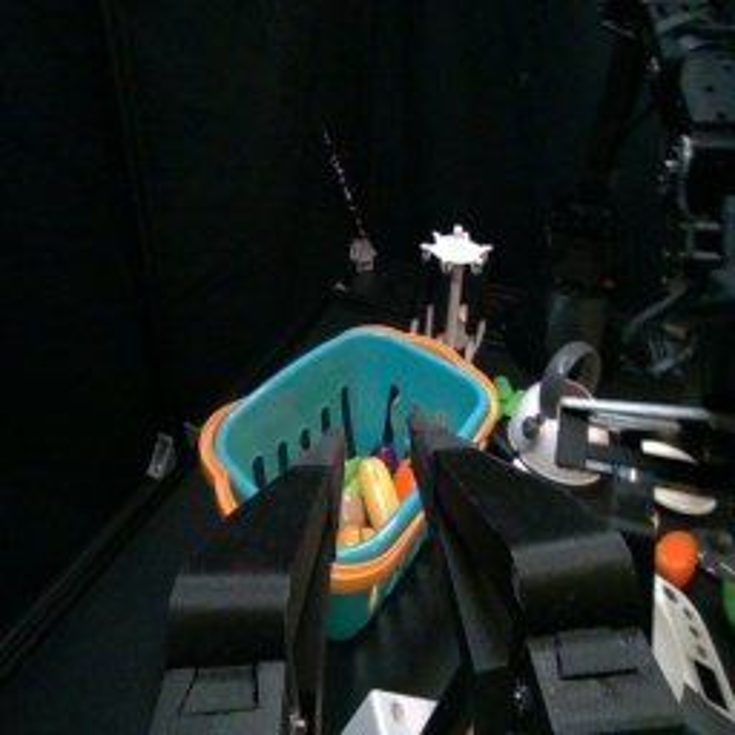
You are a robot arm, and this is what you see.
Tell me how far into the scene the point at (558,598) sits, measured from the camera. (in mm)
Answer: Around 71 mm.
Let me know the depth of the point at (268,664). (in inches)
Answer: Around 2.7 in.
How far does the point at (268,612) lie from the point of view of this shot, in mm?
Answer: Around 69 mm.
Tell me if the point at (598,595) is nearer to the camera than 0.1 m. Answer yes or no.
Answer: Yes.
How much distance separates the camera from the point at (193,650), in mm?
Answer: Around 69 mm.
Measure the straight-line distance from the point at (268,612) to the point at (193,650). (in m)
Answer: Around 0.012 m.
